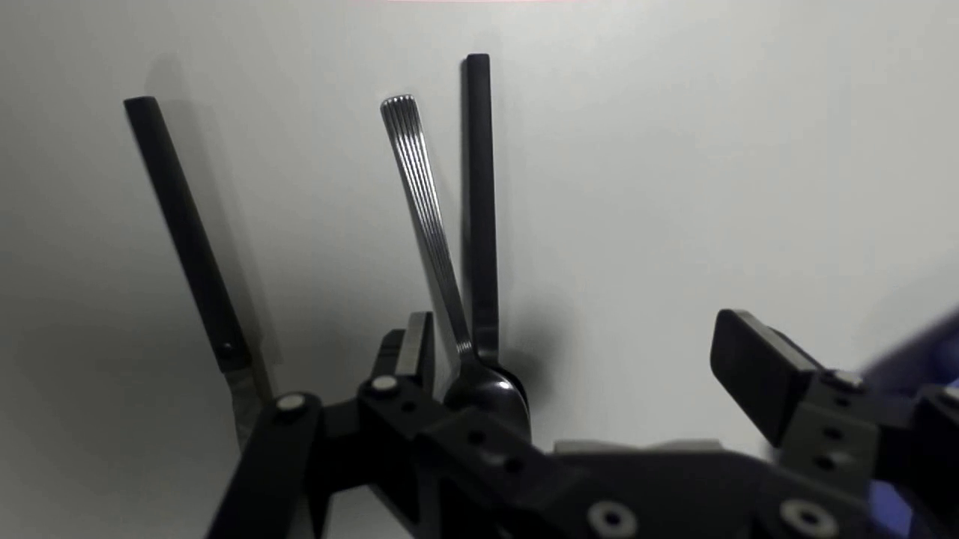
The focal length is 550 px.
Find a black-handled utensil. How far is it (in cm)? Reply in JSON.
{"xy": [483, 206], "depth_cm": 23.1}
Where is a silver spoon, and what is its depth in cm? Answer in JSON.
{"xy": [428, 218], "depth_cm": 23.5}
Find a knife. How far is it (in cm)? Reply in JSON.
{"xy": [192, 247], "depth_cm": 21.8}
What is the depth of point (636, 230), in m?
0.250
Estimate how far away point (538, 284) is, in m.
0.251
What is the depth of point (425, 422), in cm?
10.1
